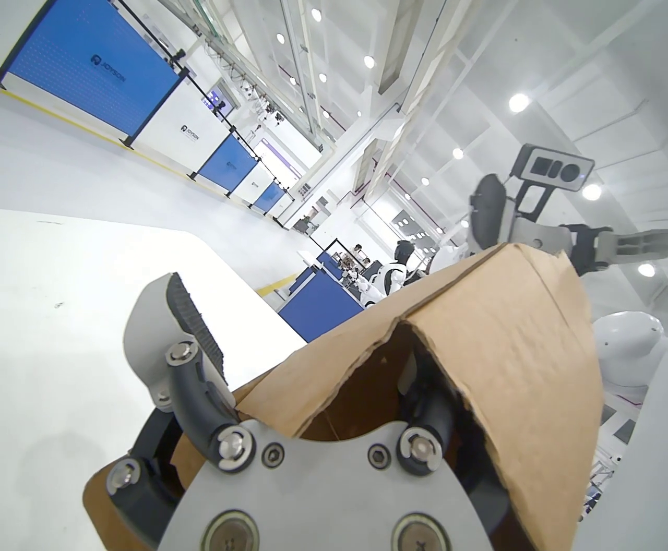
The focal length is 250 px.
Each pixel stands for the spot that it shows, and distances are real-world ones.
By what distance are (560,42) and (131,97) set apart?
4601 mm

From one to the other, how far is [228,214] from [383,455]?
15.174 feet

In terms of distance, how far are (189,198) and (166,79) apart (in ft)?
4.277

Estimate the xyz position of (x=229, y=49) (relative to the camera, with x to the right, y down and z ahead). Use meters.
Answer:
(-2.177, -5.277, 5.332)

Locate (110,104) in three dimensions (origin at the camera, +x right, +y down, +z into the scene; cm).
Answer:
(-213.0, -176.3, 228.1)

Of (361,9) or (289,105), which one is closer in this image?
(361,9)

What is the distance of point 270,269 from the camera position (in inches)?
145.11

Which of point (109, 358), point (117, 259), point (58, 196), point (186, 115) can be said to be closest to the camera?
point (109, 358)

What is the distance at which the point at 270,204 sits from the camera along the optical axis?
19.953 ft

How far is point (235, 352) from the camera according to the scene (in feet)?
1.318

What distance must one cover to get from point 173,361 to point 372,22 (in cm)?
536.1

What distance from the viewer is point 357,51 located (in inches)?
168.46

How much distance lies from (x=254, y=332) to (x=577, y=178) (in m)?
0.516

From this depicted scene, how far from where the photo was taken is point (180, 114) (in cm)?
305.3

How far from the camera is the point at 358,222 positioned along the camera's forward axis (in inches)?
248.67

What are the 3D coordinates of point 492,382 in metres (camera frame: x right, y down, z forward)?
(0.049, 0.029, 0.071)

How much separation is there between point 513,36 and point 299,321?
4.144 m

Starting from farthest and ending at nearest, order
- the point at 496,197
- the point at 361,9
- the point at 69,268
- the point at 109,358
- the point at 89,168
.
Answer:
the point at 361,9 → the point at 89,168 → the point at 69,268 → the point at 109,358 → the point at 496,197

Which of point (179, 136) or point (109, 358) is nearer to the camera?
point (109, 358)

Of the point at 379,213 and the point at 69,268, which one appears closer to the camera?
the point at 69,268

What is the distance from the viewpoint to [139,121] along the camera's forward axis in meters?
2.673

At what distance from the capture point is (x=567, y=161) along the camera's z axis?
22.1 cm

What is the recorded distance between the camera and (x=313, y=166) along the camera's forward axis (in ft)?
20.356
